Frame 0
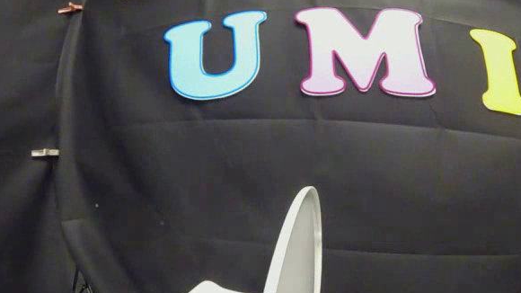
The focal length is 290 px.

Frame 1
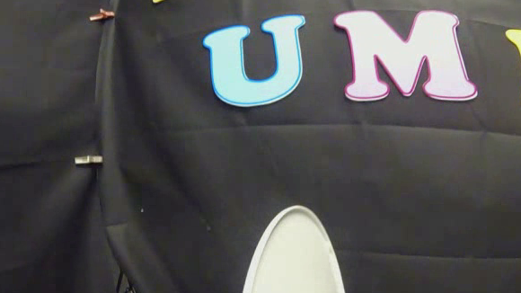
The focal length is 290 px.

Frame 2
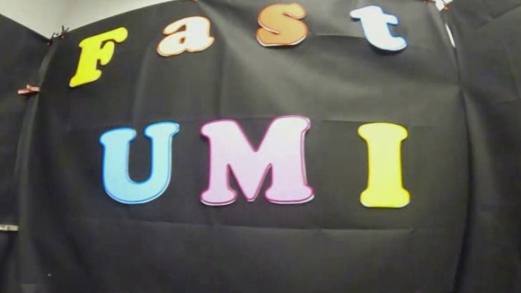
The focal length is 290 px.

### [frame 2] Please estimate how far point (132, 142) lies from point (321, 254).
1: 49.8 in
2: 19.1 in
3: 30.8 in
3: 30.8 in

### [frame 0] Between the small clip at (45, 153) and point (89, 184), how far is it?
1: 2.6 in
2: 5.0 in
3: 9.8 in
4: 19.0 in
3: 9.8 in

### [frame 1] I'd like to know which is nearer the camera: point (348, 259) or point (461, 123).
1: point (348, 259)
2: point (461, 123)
2: point (461, 123)

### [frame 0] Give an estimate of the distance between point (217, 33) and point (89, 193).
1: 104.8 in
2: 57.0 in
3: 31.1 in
3: 31.1 in

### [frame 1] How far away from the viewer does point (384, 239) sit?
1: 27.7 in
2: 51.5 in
1: 27.7 in

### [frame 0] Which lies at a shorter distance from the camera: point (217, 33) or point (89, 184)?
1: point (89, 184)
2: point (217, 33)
2: point (217, 33)

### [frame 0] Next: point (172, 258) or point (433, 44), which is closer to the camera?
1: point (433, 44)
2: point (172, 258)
1: point (433, 44)

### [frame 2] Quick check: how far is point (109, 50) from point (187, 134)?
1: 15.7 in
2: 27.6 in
2: 27.6 in

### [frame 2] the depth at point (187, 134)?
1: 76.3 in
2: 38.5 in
2: 38.5 in

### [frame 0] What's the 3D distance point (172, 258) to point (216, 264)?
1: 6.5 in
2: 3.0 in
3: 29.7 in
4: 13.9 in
1: 6.5 in

